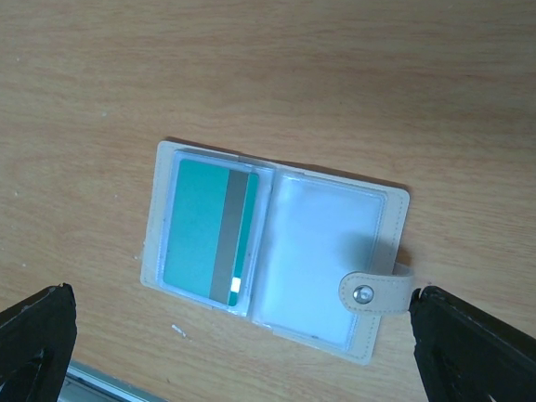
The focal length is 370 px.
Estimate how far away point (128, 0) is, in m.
0.25
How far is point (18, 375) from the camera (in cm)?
8.0
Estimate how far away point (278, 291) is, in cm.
22.2
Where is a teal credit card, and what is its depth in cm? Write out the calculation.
Location: (215, 195)
Edge pixels: (198, 295), (220, 166)
Size in the image = √((220 − 198)² + (295 − 166)²) = 131 px
Actual size ≈ 8.6 cm
Distance from the camera = focal length × actual size / size in the image = 370 × 8.6 / 131 = 24.3 cm
